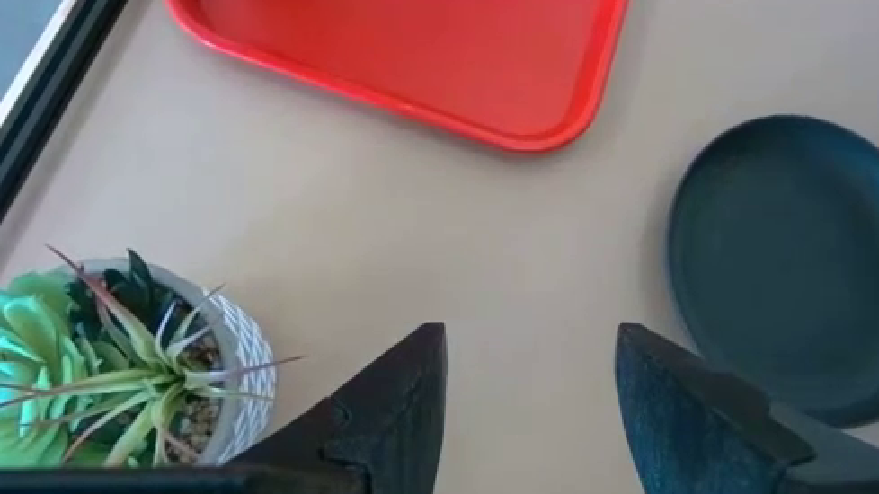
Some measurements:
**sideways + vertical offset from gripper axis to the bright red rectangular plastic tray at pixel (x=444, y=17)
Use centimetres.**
left 4.1 / up 7.1

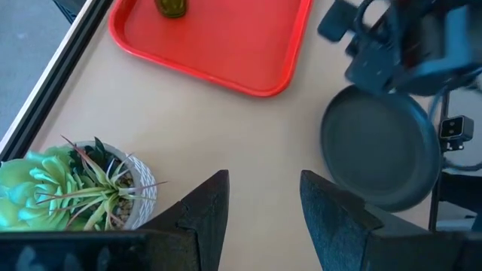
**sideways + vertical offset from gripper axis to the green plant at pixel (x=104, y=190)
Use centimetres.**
left 15.4 / down 8.1

